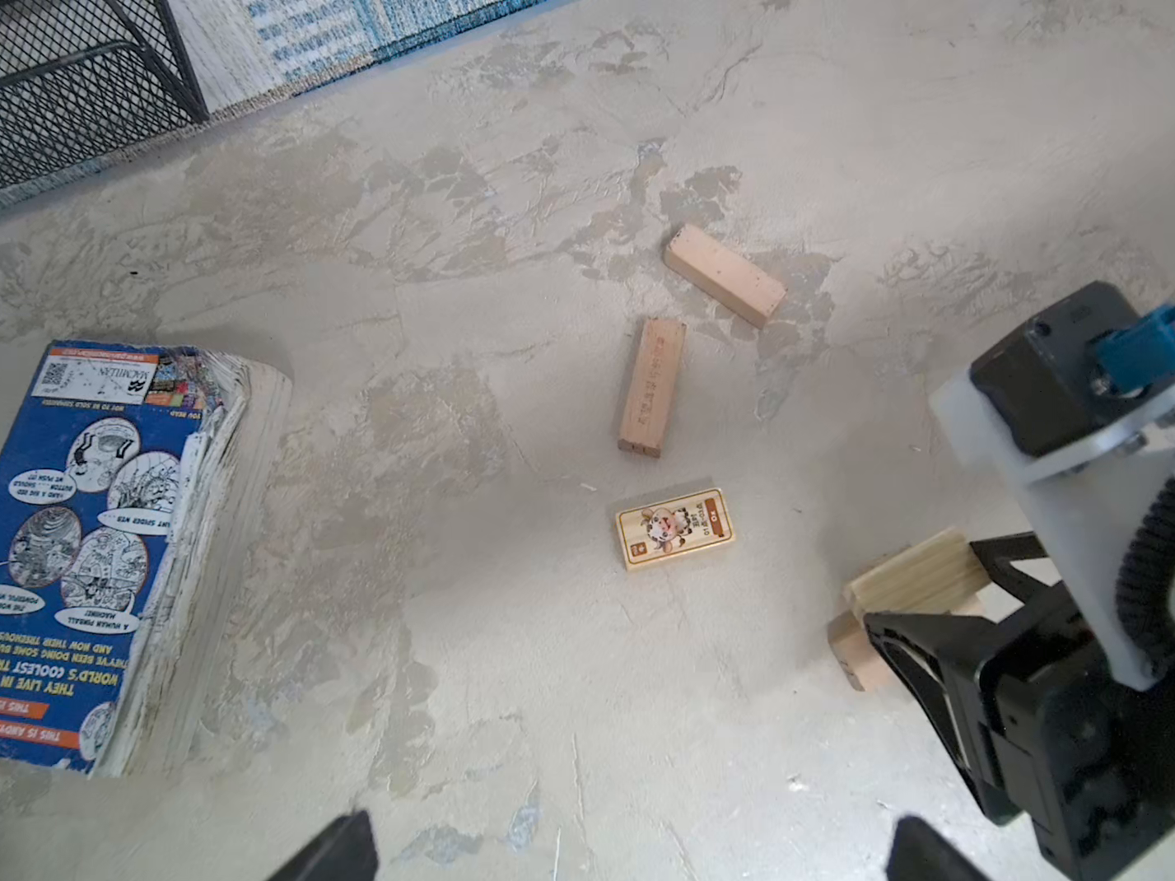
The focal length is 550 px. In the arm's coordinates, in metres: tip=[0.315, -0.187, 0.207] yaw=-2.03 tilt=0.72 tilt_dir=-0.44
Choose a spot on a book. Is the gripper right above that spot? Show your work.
Book: pixel (62, 664)
Going straight down, the gripper lands at: (634, 683)
Error right in the picture ≈ -0.269 m
Error up in the picture ≈ 0.012 m
Picture right, in the arm's axes = (cos(yaw), sin(yaw)) = (cos(-2.03), sin(-2.03)) = (-0.443, -0.896)
Picture up, in the arm's axes = (-sin(yaw), cos(yaw)) = (0.896, -0.443)
Move = error right × picture right + error up × picture up = -0.269 × (-0.443, -0.896) + 0.012 × (0.896, -0.443) = (0.130, 0.236) m
Target = tip + move = (0.315, -0.187) + (0.130, 0.236) = (0.445, 0.049) m
Distance to move = √(0.130² + 0.236²) = 0.269 m
Lined up (within 0.02 m)? 0.269 ≥ 0.02, so no
